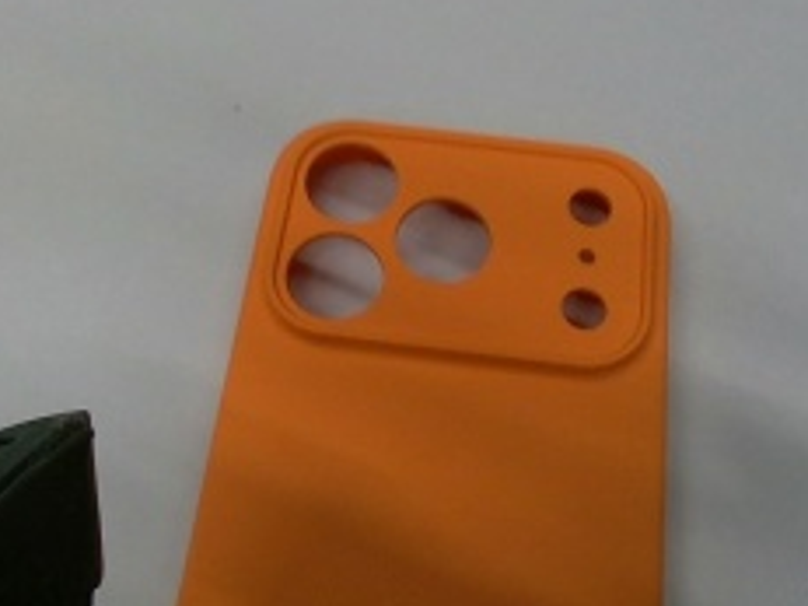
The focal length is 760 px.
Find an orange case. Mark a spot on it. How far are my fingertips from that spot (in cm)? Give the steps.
Where the fingertips would meet: pixel (440, 425), depth ≈ 11.2 cm
Orange case: pixel (463, 488), depth ≈ 12.5 cm
Forward = object depth - fingertip depth = 12.5 - 11.2 = 1.3 cm
Right of the fingertips ≈ 0.5 cm
Down from the fingertips ≈ 1.1 cm
Straight-line distance = sqrt(forward^2 + right^2 + down^2) = sqrt(1.3^2 + 0.5^2 + 1.1^2) = 1.8 cm
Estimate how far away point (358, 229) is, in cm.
13.9
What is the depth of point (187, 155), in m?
0.159
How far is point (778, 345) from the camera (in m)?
0.141
